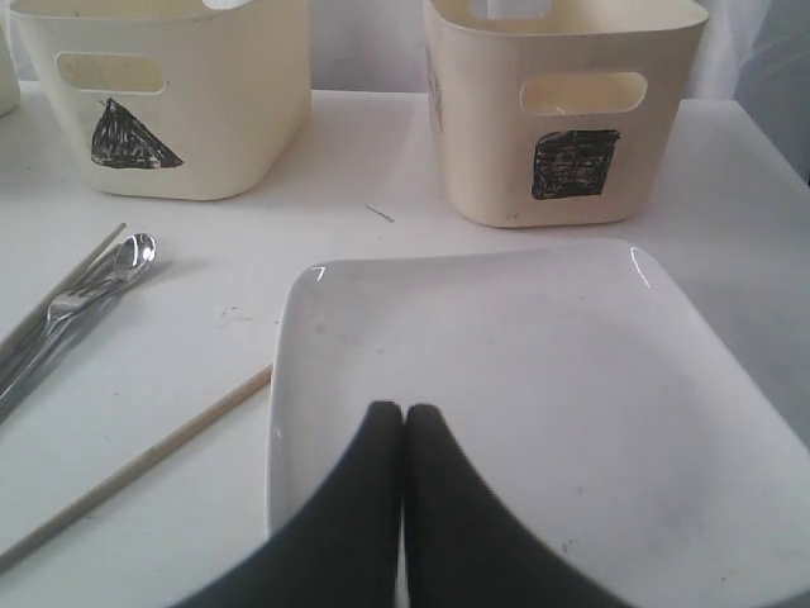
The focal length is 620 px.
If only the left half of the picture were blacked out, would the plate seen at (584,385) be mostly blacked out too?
no
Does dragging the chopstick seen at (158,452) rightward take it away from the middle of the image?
no
